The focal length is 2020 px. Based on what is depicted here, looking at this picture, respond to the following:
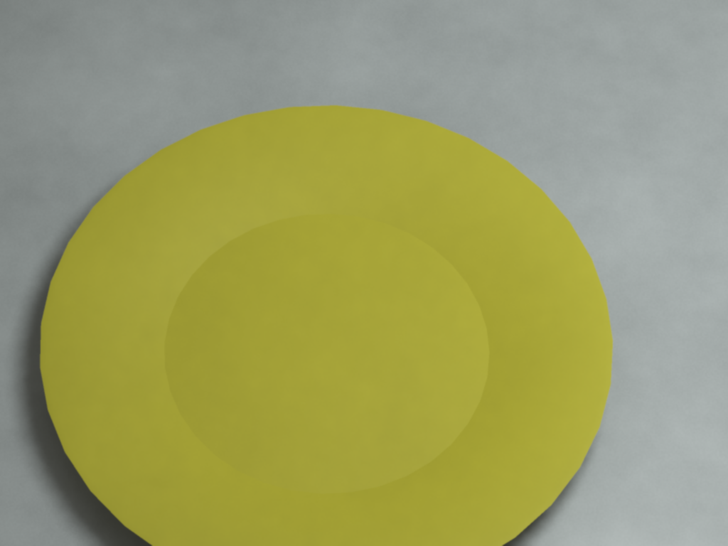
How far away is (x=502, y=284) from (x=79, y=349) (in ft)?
0.604

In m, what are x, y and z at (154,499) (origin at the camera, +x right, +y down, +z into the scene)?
(-0.084, 0.091, 0.811)

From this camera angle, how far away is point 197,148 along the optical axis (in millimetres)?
904

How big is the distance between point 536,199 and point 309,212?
0.101m

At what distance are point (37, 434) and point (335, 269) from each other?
0.487 ft

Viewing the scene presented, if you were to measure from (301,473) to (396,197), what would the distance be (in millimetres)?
142

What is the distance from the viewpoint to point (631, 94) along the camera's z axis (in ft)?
3.104

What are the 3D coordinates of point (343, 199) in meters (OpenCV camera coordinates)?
(-0.009, -0.033, 0.902)

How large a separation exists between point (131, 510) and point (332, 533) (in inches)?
3.18

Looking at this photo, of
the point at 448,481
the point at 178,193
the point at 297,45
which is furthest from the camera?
the point at 297,45

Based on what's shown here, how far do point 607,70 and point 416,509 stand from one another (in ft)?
0.833

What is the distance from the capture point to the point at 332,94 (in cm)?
94.2

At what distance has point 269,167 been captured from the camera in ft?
2.968

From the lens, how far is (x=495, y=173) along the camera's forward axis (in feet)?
2.955

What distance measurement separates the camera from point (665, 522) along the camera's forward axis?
826 mm

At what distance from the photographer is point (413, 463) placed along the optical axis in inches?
32.81

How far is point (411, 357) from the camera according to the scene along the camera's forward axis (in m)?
0.861

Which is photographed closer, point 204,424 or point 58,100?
point 204,424

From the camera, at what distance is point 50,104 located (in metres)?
0.935

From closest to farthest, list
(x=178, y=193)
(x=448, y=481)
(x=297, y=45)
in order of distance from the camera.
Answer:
(x=448, y=481) < (x=178, y=193) < (x=297, y=45)

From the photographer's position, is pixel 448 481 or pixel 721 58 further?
pixel 721 58

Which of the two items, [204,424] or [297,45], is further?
[297,45]

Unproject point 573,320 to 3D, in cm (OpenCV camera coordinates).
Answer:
(8.9, 2.0, 86.1)
